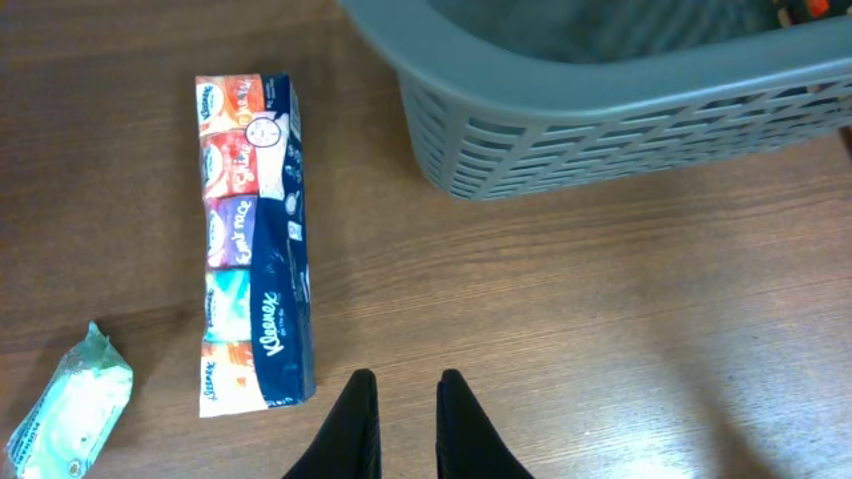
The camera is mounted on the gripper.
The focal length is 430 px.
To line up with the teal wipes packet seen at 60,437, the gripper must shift left.
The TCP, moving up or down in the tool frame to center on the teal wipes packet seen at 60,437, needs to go 0.196 m down.
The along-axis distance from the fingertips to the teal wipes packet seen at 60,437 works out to 0.147 m.
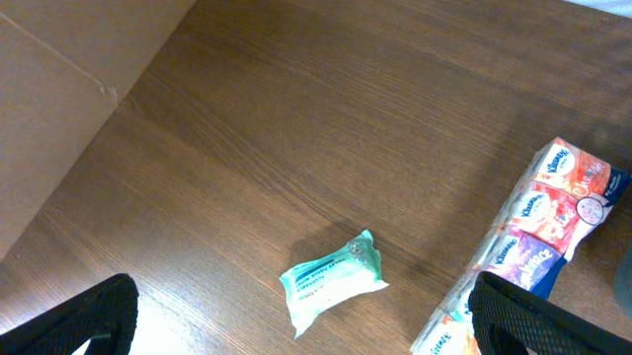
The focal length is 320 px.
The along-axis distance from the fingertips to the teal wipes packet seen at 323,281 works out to 0.190 m.
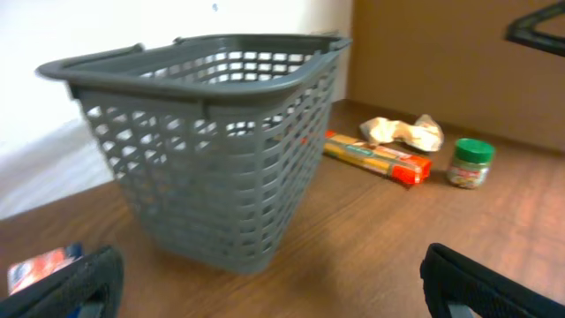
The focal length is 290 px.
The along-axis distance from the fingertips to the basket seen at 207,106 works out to 0.171 m.
